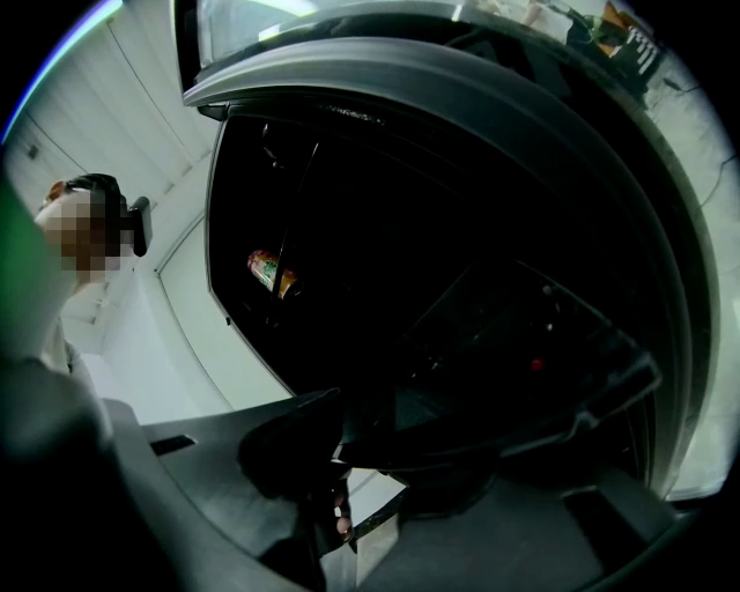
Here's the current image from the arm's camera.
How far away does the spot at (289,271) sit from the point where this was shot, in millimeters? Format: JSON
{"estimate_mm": 295}
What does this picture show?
A fisheye view into a dark, open compartment with a colourful can-like item inside, and a person with a pixelated face standing to the left.
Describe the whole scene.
The wide, curved view is filled mostly by a very dark compartment with a dark rim, and a colourful can-shaped item is visible inside it. Dark gripper parts stretch across the bottom, with some fingertips showing near them. On the left, a person with a blurred-out face stands against pale walls and a pale ceiling with a bright strip of light.
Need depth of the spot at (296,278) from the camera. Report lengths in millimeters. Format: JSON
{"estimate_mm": 291}
